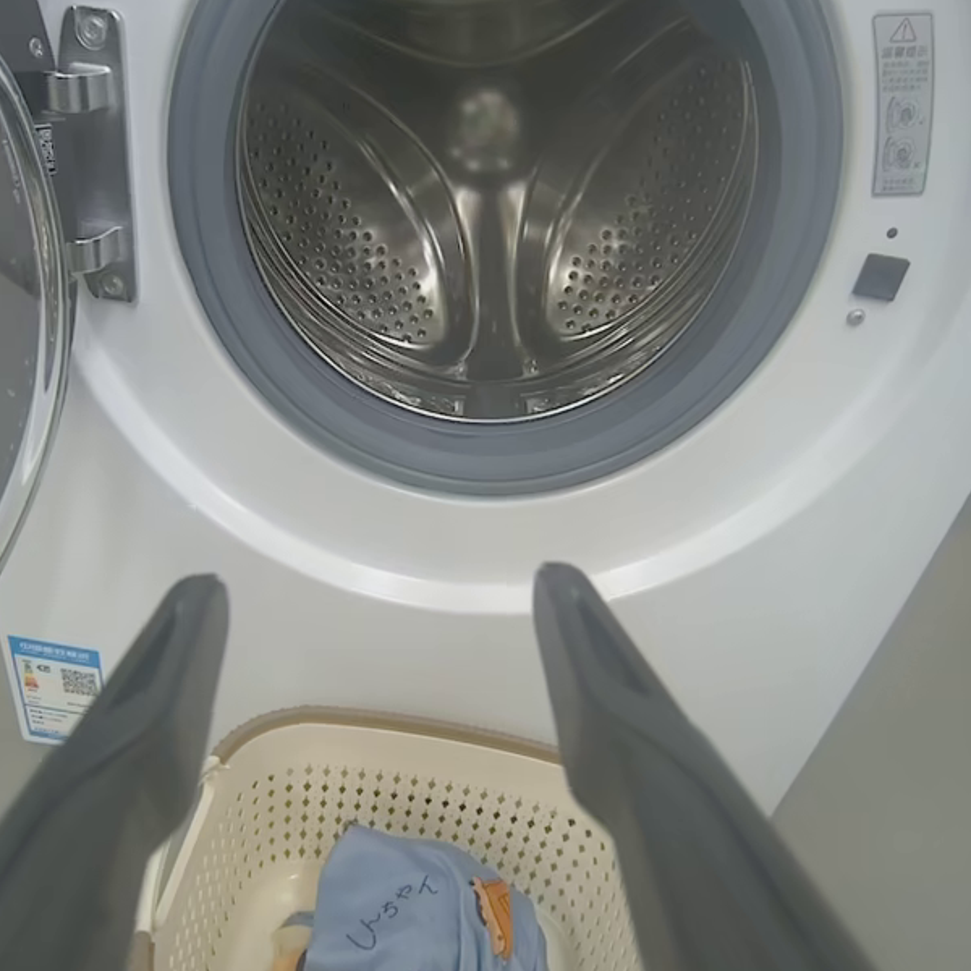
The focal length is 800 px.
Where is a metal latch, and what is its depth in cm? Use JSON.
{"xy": [75, 91], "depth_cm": 36.1}
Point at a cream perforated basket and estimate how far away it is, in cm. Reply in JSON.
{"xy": [313, 771], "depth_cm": 55.3}
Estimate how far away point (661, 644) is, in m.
0.52
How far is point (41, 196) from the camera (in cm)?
25.9
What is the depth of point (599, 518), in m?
0.50
